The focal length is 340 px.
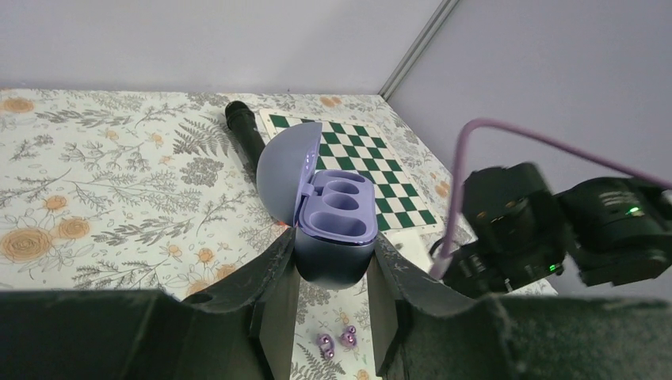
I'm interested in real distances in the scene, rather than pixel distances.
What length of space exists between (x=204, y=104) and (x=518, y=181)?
538mm

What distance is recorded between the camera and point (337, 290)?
495 mm

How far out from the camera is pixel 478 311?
0.132 feet

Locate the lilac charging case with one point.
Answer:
[336, 233]

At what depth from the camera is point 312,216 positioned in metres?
0.112

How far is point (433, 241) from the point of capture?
27.07 inches

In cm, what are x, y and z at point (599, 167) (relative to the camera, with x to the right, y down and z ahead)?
(56.8, -5.7, 73.1)

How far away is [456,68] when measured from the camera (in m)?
0.895

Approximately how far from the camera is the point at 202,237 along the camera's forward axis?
44.4cm

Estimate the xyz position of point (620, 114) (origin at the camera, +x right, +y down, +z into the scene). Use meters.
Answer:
(0.582, -0.163, 0.692)

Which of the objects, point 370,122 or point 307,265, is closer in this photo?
point 307,265

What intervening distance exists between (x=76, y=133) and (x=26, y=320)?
534 mm

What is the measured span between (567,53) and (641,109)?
0.604 ft

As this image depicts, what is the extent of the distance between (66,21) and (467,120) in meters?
0.837

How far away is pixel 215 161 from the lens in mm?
540

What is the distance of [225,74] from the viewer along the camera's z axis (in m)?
0.641

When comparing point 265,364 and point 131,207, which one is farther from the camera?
point 131,207
